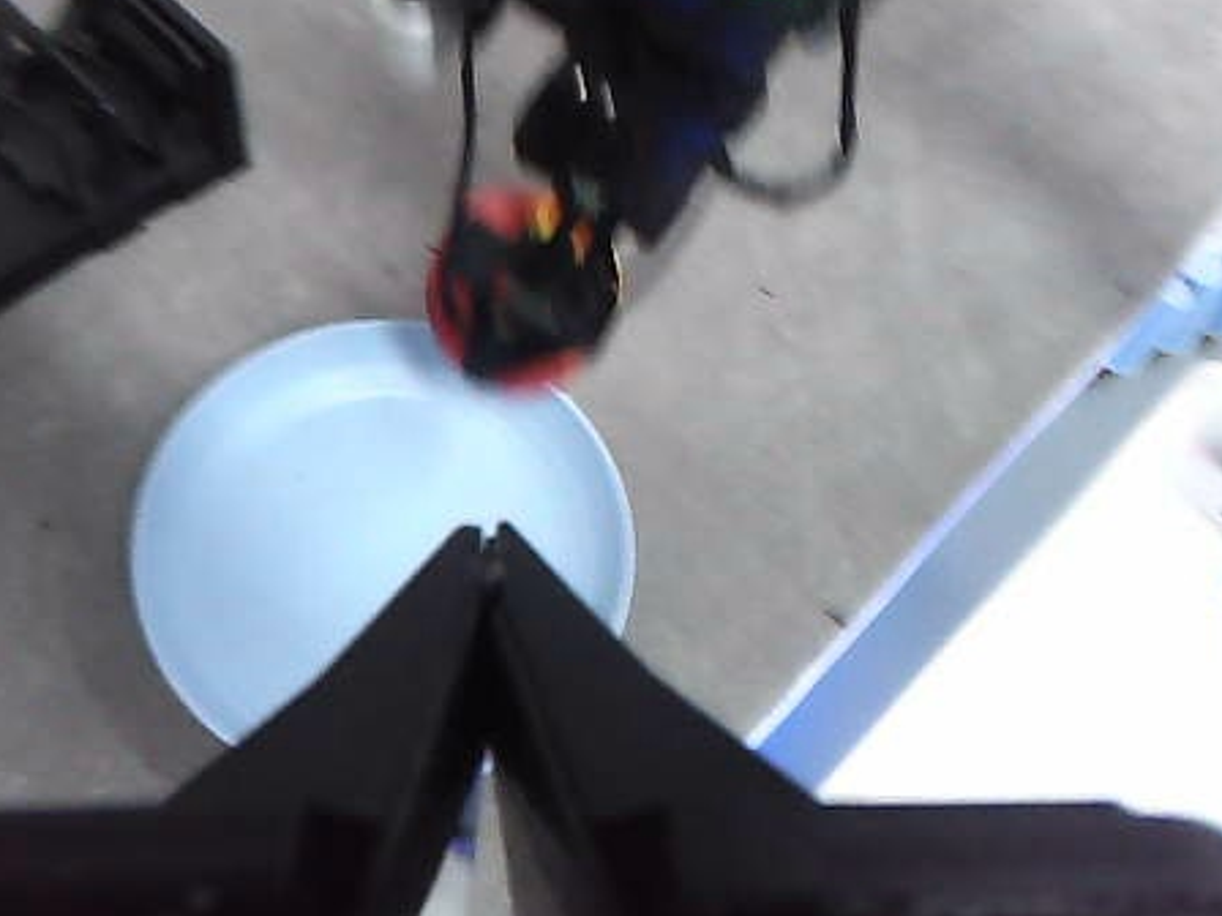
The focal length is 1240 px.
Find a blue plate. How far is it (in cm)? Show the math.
Pixel: (339, 451)
Edges: (133, 575), (600, 442)
Size in the image = sqrt((600 - 133)**2 + (575 - 442)**2) = 486 px
True size ~ 19.7 cm
Distance = focal length * true size / size in the image = 1240 * 19.7 / 486 = 50.3 cm
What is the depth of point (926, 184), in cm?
65.1
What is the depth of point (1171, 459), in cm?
57.2
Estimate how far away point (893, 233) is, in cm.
63.1
